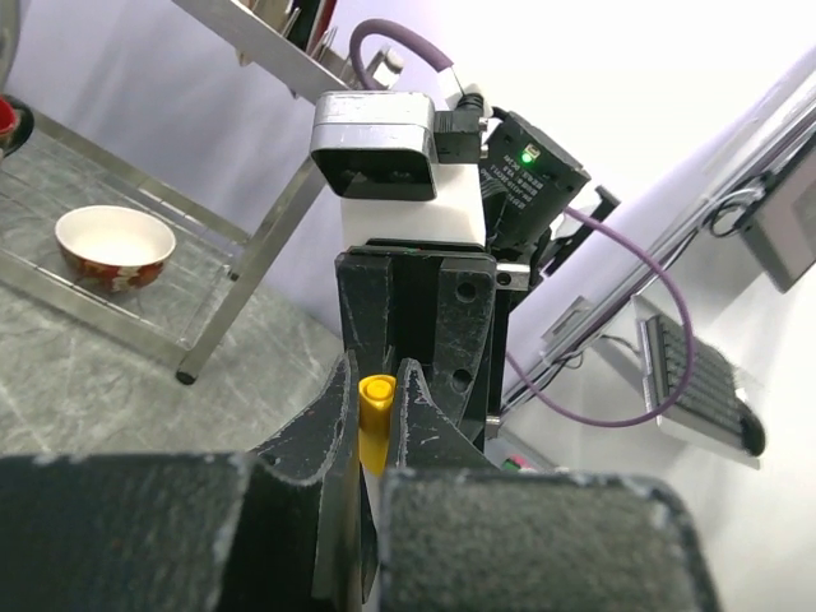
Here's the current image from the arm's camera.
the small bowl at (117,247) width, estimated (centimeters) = 11.5
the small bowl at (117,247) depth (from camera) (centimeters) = 56.7
